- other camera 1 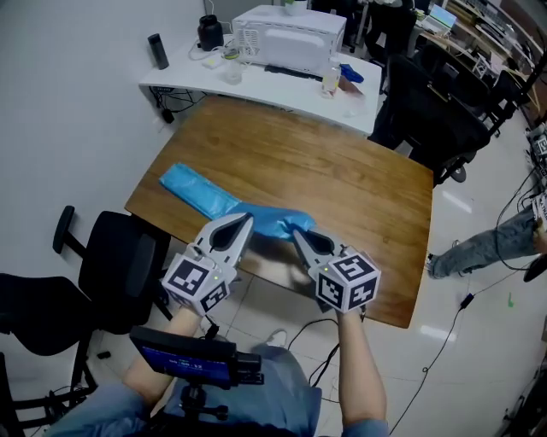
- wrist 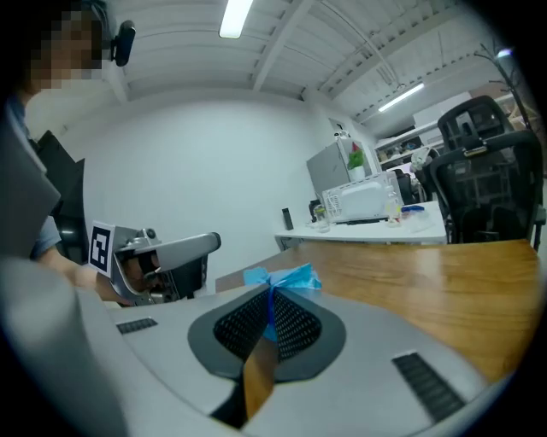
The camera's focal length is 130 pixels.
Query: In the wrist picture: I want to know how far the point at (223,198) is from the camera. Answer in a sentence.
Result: It's 109.4 cm away.
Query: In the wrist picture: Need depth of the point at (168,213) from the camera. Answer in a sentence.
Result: That's 89.2 cm.
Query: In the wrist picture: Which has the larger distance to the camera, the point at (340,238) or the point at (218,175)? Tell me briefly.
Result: the point at (218,175)
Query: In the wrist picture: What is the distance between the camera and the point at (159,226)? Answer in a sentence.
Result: It's about 85.0 cm away.
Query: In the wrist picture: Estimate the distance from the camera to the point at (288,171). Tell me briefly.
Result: Roughly 140.5 cm.
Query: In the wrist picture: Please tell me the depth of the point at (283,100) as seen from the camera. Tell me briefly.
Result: 151.0 cm or so.
